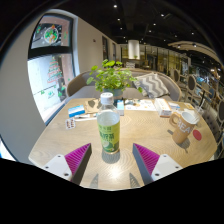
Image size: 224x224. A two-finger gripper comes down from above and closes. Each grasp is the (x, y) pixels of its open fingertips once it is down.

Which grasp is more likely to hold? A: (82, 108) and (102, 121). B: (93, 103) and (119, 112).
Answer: B

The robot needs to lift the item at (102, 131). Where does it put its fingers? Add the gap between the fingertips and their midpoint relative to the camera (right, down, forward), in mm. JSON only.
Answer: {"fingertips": [[96, 109], [118, 107]], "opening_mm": 53, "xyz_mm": [-12, -8, 209]}

